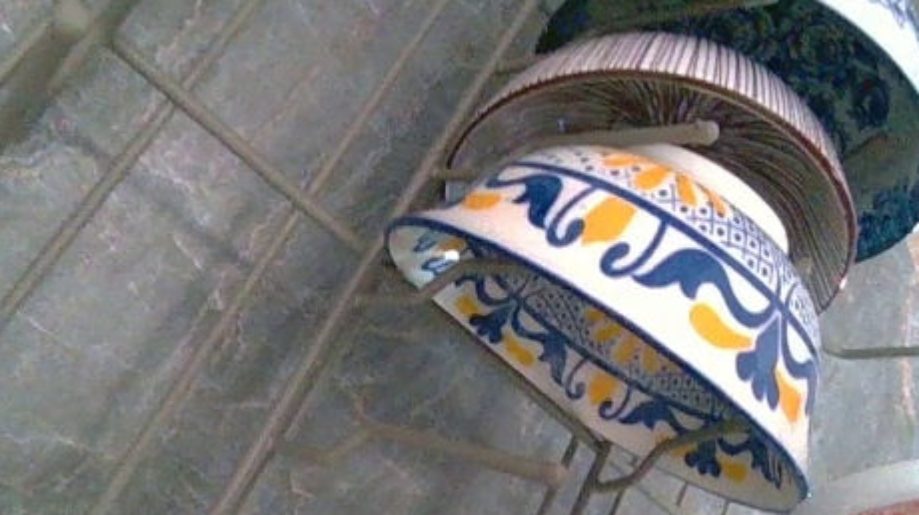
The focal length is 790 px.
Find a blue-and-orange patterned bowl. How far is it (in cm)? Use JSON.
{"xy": [644, 302], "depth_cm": 14.5}
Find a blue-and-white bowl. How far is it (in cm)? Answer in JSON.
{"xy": [830, 22], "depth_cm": 18.0}
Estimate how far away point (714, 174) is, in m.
0.173
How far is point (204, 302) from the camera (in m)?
0.222
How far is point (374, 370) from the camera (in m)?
0.253
